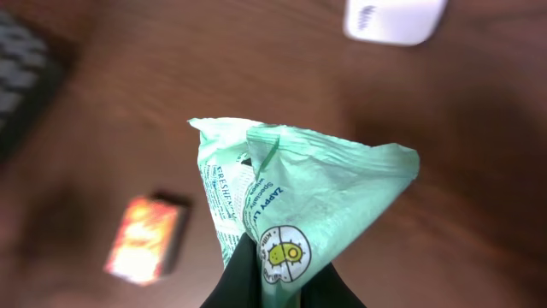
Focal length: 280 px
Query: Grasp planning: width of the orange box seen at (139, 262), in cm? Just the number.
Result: 6.1
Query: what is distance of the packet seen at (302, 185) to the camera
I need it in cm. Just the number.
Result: 8.1
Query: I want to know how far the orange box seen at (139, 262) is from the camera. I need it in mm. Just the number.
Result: 264
